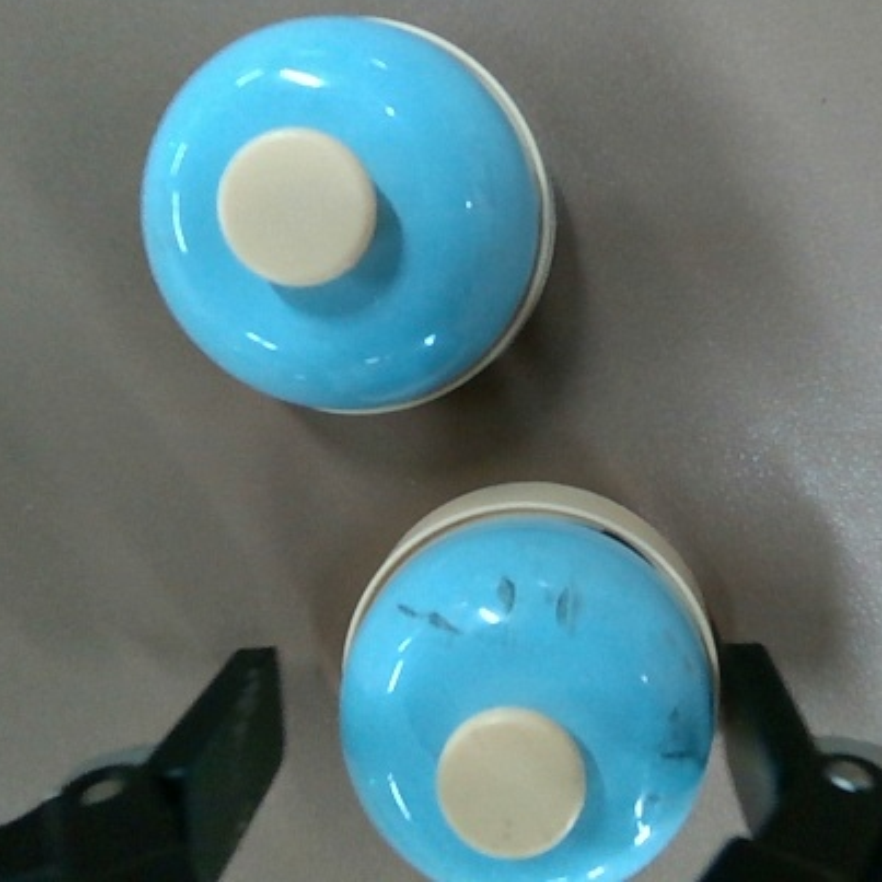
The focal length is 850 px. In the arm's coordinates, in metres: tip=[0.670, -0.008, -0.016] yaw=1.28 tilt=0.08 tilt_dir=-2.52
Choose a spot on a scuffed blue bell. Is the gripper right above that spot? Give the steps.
Scuffed blue bell: at (526, 705)
Going straight down, the gripper lands at: (501, 668)
Error right in the image ≈ 0.010 m
Error up in the image ≈ 0.018 m (measured parallel to the ground, though from here the point appears below the landing spot)
Image right, in the arm's axes = (cos(yaw), sin(yaw)) = (cos(1.28), sin(1.28)) = (0.287, 0.958)
Image up, in the arm's axes = (-sin(yaw), cos(yaw)) = (-0.958, 0.287)
Move = error right × image right + error up × image up = 0.010 × (0.287, 0.958) + 0.018 × (-0.958, 0.287) = (-0.014, 0.015) m
Target = tip + move = (0.670, -0.008) + (-0.014, 0.015) = (0.656, 0.007) m
Length of the move = √((-0.014)² + 0.015²) = 0.021 m
Lined up (within 0.02 m)? 0.021 ≥ 0.02, so no
